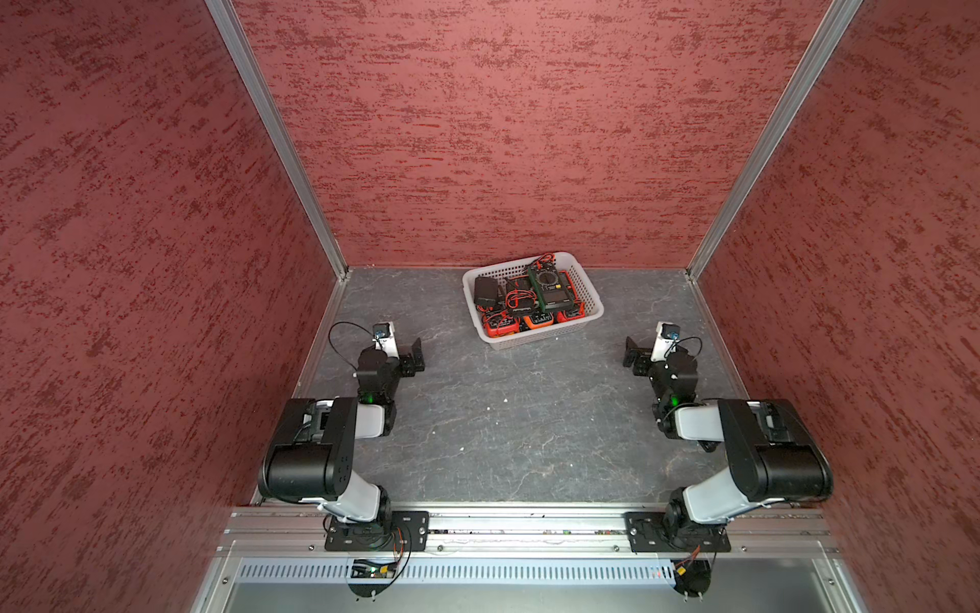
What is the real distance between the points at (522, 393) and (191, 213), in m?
0.785
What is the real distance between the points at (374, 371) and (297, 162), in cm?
62.4
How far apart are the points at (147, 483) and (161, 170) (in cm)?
50.3
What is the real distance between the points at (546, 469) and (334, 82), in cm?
99.2
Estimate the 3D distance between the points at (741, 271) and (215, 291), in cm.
127.5
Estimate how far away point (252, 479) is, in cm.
84.1
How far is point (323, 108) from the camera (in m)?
0.875
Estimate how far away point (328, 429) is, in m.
0.484
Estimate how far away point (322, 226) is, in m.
1.107
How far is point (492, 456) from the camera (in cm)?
85.3
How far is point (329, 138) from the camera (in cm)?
93.2
